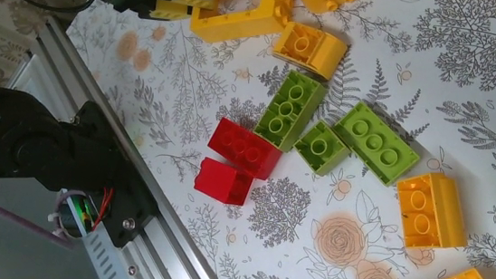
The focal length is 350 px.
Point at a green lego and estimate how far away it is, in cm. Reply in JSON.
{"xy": [387, 156], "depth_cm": 26.6}
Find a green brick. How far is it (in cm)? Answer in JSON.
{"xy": [321, 149], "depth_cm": 28.8}
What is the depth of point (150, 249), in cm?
38.5
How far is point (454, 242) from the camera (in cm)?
21.6
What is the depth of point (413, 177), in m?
0.237
